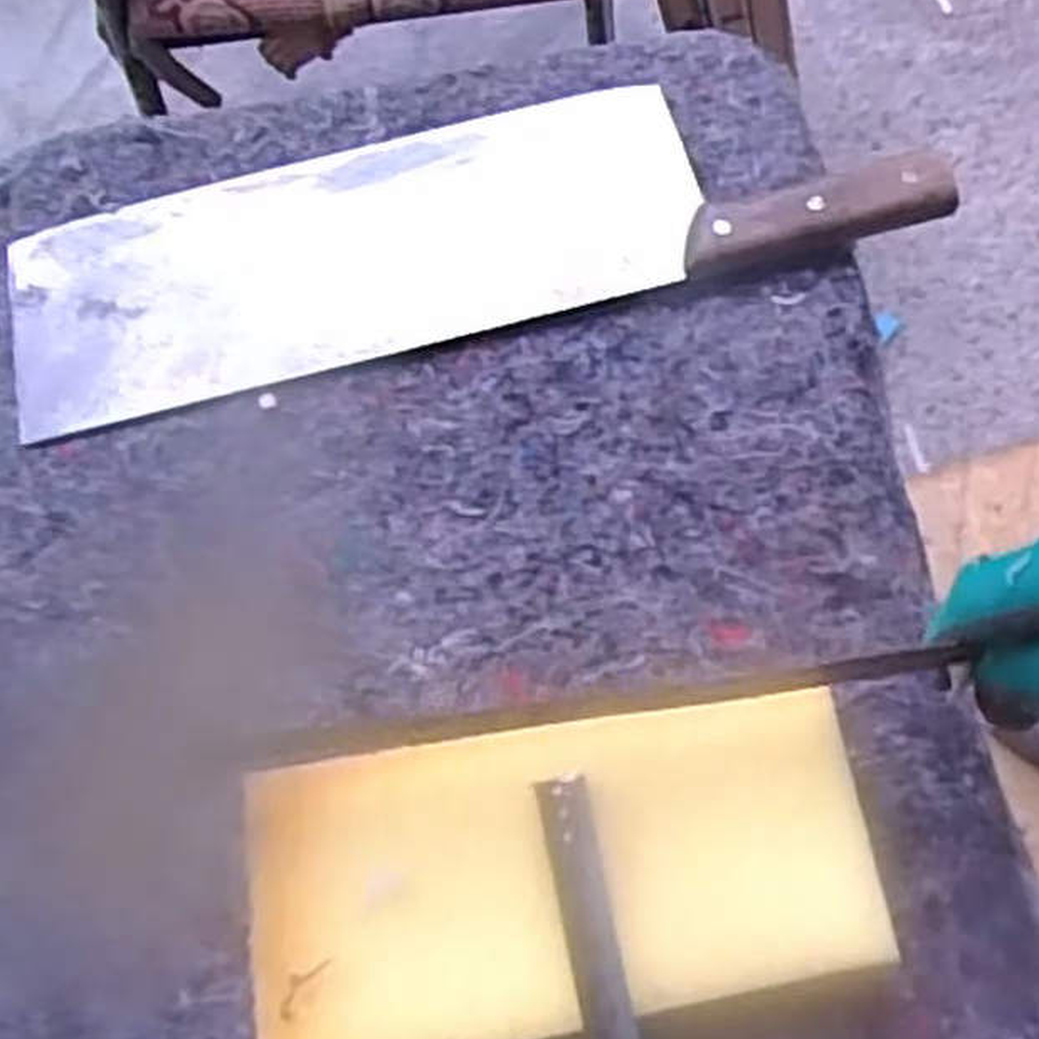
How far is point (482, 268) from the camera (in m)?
0.53
